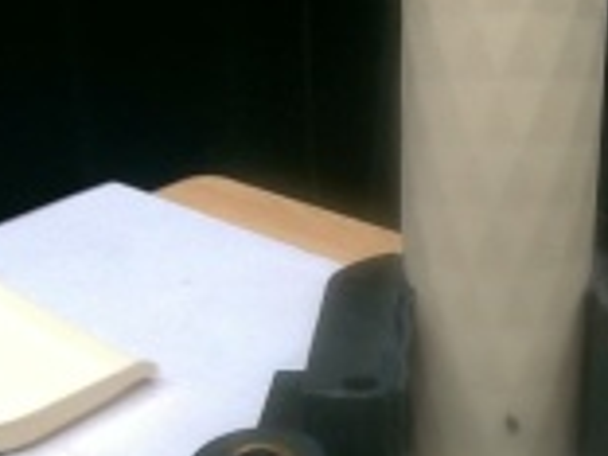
Camera-to-point at (99,270) range?
approximately 562 mm
Ranking the point at (442,274) and the point at (231,60) by distance from the camera, which comes out farther?
the point at (231,60)
I want to know how far the point at (586,426) is from the camera.
approximately 91 mm
Along the viewing direction, how far away is the point at (157,391)?
approximately 444 mm
The point at (442,274) to the point at (99,270), how far?
approximately 493 mm
The point at (255,64) — depth?
approximately 1535 mm
The point at (118,91) — depth?
approximately 1426 mm
What's the as-the-crow-flies distance from the point at (231,60) to the point at (255,64)?
approximately 48 mm
